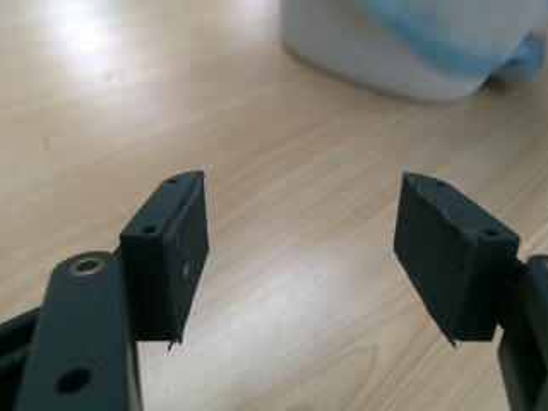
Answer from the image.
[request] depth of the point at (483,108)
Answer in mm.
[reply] Around 285 millimeters
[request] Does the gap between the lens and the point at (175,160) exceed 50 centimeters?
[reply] No
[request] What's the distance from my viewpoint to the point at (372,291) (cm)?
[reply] Around 18.4 centimeters
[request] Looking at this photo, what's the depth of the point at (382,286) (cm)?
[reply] Around 18.6 centimeters
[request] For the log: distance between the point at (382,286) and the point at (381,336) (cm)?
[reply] Around 2.6 centimeters
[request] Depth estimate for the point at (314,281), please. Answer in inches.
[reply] Around 7.3 inches
